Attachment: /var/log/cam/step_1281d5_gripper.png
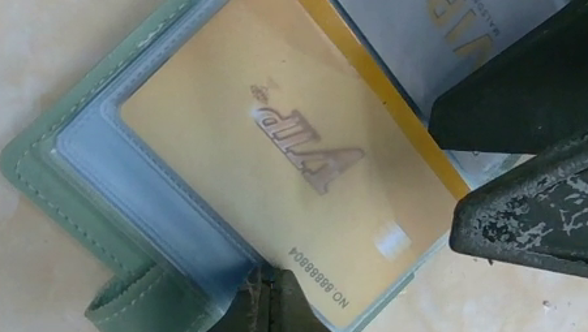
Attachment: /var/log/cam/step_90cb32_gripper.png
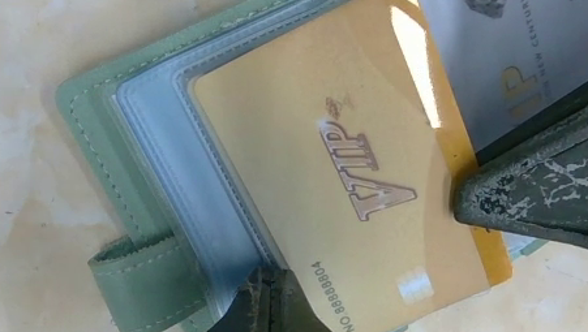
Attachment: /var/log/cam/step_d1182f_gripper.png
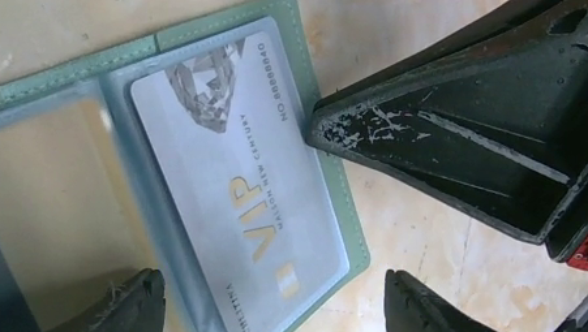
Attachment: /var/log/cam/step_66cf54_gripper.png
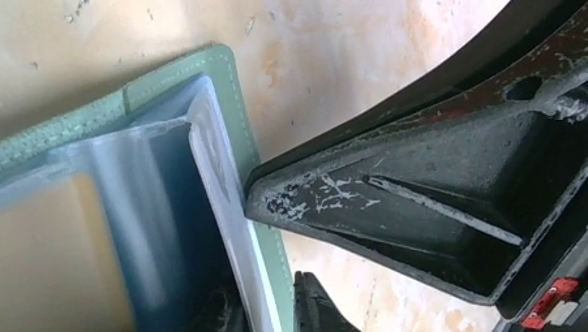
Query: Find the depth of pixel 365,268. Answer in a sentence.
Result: Pixel 365,268 lies at roughly 24.1cm from the camera.
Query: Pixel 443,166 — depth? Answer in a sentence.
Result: The z-distance from the camera to pixel 443,166 is 16.1cm.
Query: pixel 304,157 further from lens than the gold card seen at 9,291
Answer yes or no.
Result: yes
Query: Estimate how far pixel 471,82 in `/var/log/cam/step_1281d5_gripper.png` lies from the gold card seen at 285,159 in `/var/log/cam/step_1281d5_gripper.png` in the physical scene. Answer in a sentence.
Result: The distance separating the gold card seen at 285,159 in `/var/log/cam/step_1281d5_gripper.png` and pixel 471,82 in `/var/log/cam/step_1281d5_gripper.png` is roughly 5.1cm.
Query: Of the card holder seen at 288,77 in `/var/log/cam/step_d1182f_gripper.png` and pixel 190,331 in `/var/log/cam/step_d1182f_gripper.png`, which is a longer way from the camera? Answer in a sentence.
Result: Given the card holder seen at 288,77 in `/var/log/cam/step_d1182f_gripper.png` and pixel 190,331 in `/var/log/cam/step_d1182f_gripper.png`, the farther one from the lens is the card holder seen at 288,77 in `/var/log/cam/step_d1182f_gripper.png`.
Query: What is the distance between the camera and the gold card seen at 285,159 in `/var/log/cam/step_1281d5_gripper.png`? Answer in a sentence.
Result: The distance from the camera to the gold card seen at 285,159 in `/var/log/cam/step_1281d5_gripper.png` is 14.1cm.
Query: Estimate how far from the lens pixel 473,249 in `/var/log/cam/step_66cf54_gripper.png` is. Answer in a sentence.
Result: Relative to the camera, pixel 473,249 in `/var/log/cam/step_66cf54_gripper.png` sits at a depth of 17.3cm.
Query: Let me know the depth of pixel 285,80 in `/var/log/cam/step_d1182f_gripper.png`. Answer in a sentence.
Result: The camera depth at pixel 285,80 in `/var/log/cam/step_d1182f_gripper.png` is 18.3cm.
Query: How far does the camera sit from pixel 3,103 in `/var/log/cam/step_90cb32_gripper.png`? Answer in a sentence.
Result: The depth of pixel 3,103 in `/var/log/cam/step_90cb32_gripper.png` is 13.1cm.
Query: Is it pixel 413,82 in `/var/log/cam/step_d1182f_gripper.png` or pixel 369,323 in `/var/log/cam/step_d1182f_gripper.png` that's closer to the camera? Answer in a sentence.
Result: Of pixel 413,82 in `/var/log/cam/step_d1182f_gripper.png` and pixel 369,323 in `/var/log/cam/step_d1182f_gripper.png`, the one in front from the camera's view is pixel 413,82 in `/var/log/cam/step_d1182f_gripper.png`.
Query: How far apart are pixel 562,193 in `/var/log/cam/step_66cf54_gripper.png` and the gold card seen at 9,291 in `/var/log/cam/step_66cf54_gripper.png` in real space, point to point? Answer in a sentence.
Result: The vector from pixel 562,193 in `/var/log/cam/step_66cf54_gripper.png` to the gold card seen at 9,291 in `/var/log/cam/step_66cf54_gripper.png` has a length of 13.6cm.
